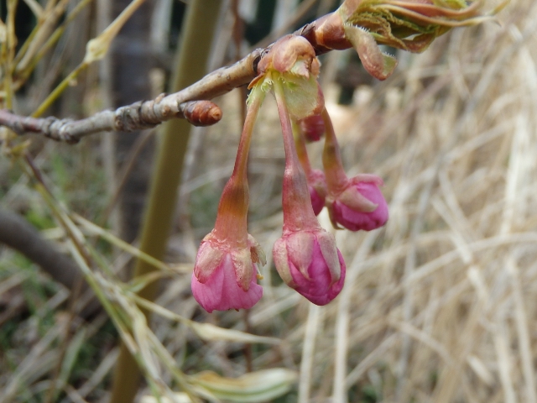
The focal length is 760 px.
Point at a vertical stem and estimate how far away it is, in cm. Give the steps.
Position in the image: (294, 175)
Edges: (278, 77), (300, 230)
Span in pixels = √((300 − 278)² + (230 − 77)²) = 155 px
True span ≈ 2.2 cm
Depth = focal length × true span / span in pixels = 760 × 2.2 / 155 = 10.8 cm
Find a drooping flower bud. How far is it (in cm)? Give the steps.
Position in the image: (303, 227)
Edges: (276, 83), (318, 303)
Span in pixels = √((318 − 276)² + (303 − 83)²) = 224 px
True span ≈ 3.2 cm
Depth = focal length × true span / span in pixels = 760 × 3.2 / 224 = 10.9 cm
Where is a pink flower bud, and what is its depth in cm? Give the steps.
Position in the image: (226, 274)
Edges: (210, 312), (248, 235)
Span in pixels = √((248 − 210)² + (312 − 235)²) = 86 px
True span ≈ 1.2 cm
Depth = focal length × true span / span in pixels = 760 × 1.2 / 86 = 10.6 cm
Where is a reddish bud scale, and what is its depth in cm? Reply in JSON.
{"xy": [201, 112], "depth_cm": 9.8}
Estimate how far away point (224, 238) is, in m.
0.110
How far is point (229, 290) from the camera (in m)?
0.109
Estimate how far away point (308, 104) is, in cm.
10.0
